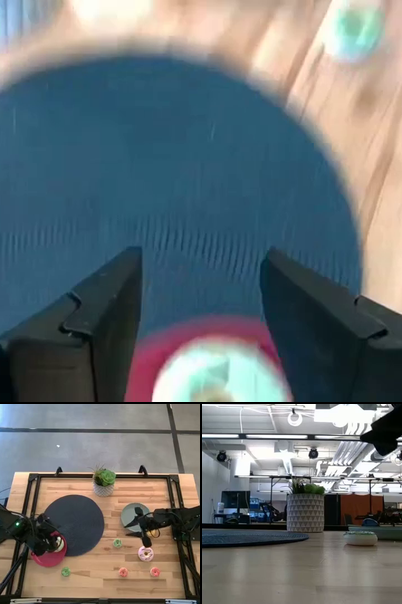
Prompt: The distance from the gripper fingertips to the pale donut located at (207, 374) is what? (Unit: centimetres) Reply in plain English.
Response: The pale donut located at (207, 374) is located 14 centimeters from the end effector's fingertips.

